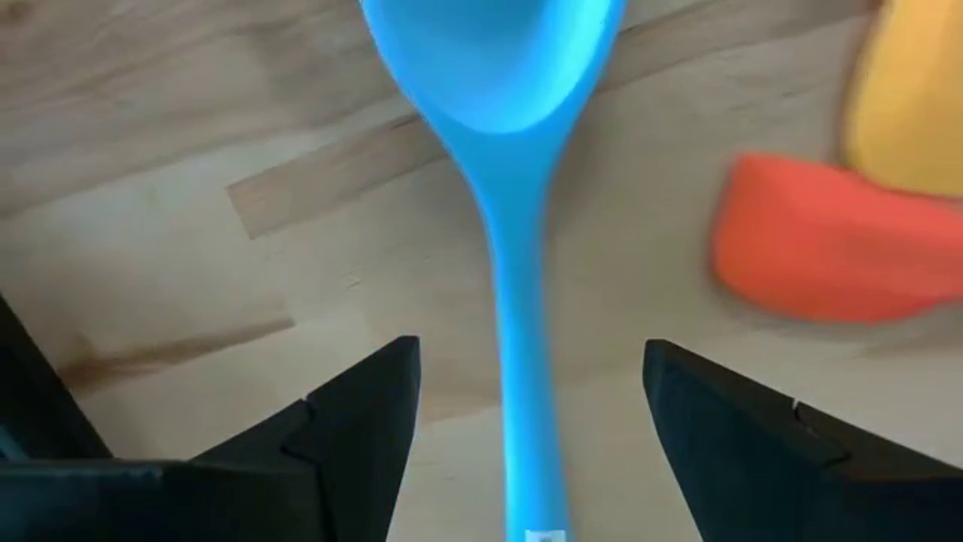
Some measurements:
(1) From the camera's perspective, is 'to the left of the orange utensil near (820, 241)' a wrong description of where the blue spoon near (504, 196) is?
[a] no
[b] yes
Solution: a
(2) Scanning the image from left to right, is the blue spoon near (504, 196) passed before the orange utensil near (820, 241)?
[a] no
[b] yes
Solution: b
